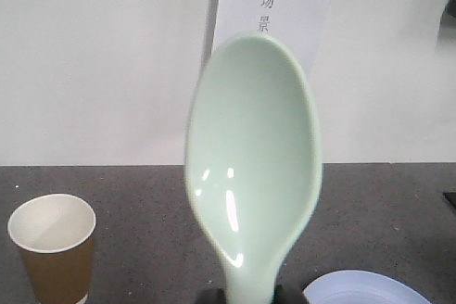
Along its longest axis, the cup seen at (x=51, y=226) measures 5.5 inches.
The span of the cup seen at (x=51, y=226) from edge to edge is 3.0 inches.
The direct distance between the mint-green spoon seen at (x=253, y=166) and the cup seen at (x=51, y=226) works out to 18.7 inches.
